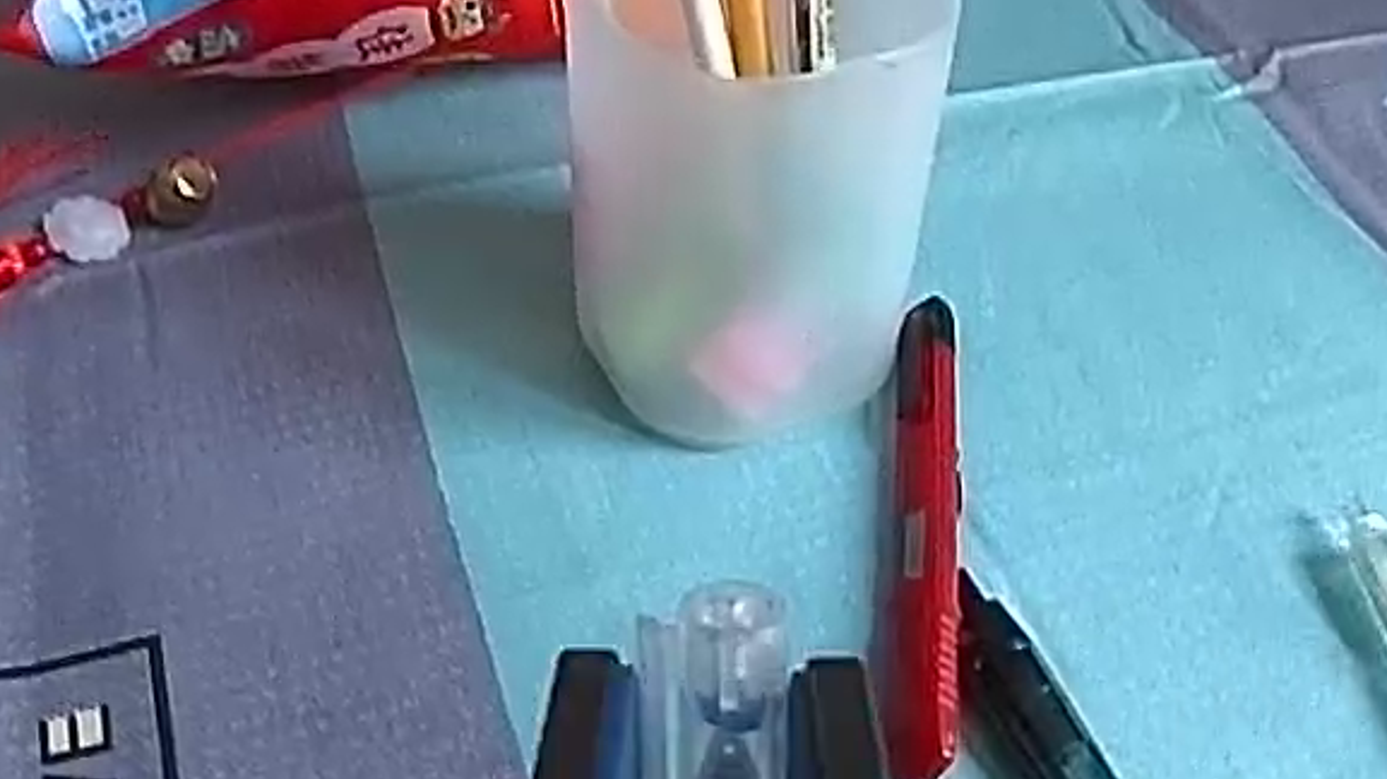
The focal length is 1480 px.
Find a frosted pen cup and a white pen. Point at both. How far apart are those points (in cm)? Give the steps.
Frosted pen cup: pixel (743, 219), depth ≈ 26.8 cm
White pen: pixel (1371, 556), depth ≈ 29.2 cm
Difference across the image ≈ 15.1 cm
Depth difference = 29.2 - 26.8 = 2.4 cm
Distance = sqrt(difference across the image^2 + depth difference^2) = sqrt(15.1^2 + 2.4^2) = 15.3 cm
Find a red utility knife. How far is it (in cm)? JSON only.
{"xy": [931, 371], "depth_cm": 31.5}
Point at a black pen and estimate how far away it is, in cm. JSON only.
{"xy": [1010, 696], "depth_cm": 26.0}
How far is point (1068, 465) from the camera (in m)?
0.310
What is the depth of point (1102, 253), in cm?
36.1
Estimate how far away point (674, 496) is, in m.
0.298
